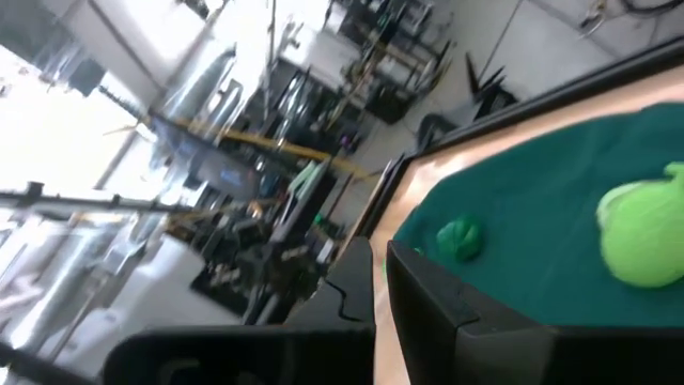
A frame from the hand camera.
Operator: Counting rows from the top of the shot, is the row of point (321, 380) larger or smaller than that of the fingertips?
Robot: larger
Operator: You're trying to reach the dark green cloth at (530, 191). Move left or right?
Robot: right
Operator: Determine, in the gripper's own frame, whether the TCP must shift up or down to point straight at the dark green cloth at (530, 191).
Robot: down
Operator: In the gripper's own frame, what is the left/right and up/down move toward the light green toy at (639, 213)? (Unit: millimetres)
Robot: 168 right; 27 down
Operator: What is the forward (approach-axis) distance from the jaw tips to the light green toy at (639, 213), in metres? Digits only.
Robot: 0.093
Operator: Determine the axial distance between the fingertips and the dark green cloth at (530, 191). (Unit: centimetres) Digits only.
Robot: 24.5
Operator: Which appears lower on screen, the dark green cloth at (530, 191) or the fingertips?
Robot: the fingertips
